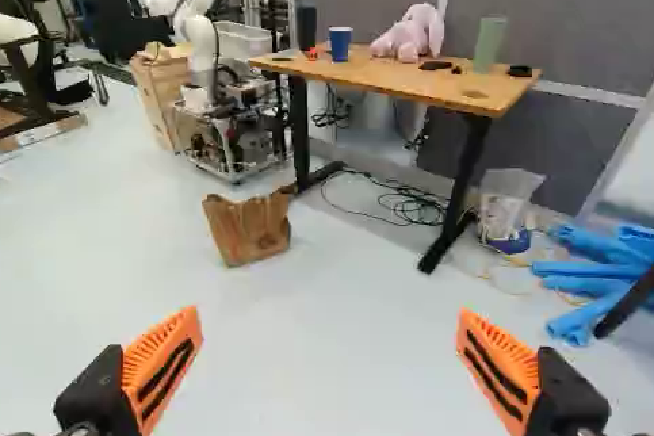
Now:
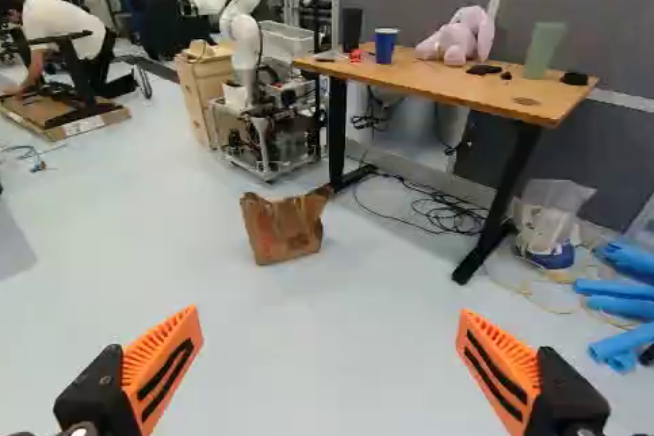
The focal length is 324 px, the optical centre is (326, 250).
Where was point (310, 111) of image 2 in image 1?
[273, 111]
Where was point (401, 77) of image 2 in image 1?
[358, 75]
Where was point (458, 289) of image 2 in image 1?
[424, 278]
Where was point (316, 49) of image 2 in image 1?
[274, 48]
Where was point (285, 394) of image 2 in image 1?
[258, 393]
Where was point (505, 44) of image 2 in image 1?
[455, 39]
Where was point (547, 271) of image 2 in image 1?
[507, 256]
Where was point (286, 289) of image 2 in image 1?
[256, 289]
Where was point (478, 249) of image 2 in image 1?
[442, 239]
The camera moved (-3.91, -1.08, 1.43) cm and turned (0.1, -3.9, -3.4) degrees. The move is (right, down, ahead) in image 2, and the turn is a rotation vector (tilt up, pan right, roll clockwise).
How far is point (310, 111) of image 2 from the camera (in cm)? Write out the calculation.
Match in image 1: (273, 111)
Lens distortion: small
Without the rotation = (273, 111) rotated by (-0.1, 3.9, 3.4) degrees = (304, 111)
Parallax in x = 304 - 310 = -6 px, too small to triangulate
Depth ≈ 190.7 cm
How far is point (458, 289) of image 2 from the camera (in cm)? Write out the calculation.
Match in image 1: (424, 278)
Lens distortion: small
Without the rotation = (424, 278) rotated by (-0.1, 3.9, 3.4) degrees = (447, 286)
Parallax in x = 447 - 458 = -11 px
Pixels from centre = 447 - 326 = 121 px
Depth = (focal length · move right - pixels from centre · move ahead) / parallax = (324 · (-3.91) - 121 · 1.43) / (-11) = (-1266.84 - 173.03) / (-11) = -1439.87 / (-11) = 130.9 cm
